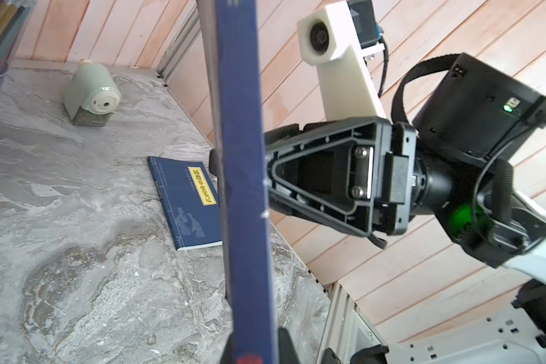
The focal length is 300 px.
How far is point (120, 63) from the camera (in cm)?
71.5
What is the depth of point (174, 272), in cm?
46.8
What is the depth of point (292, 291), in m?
0.647
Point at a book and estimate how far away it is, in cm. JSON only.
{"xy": [186, 189], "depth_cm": 58.2}
